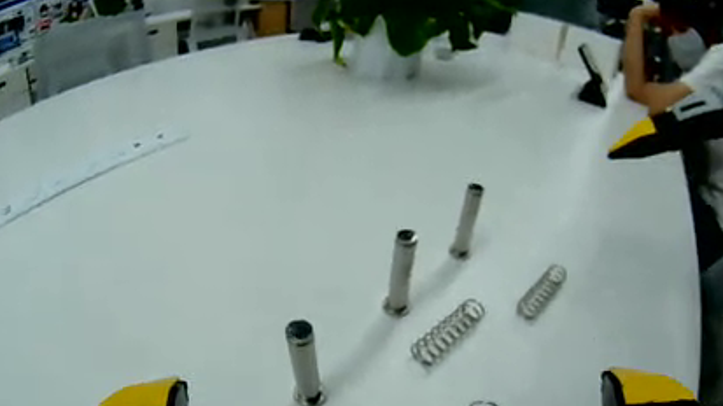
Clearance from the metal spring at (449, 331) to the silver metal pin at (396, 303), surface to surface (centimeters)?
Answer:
2.1 cm
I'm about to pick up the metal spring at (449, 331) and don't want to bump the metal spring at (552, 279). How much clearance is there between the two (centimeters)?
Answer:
2.4 cm
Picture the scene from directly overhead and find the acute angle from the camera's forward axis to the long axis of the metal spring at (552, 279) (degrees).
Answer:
48°
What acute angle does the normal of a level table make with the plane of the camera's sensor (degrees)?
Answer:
34°
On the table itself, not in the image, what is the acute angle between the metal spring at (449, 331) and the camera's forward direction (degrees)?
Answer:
48°
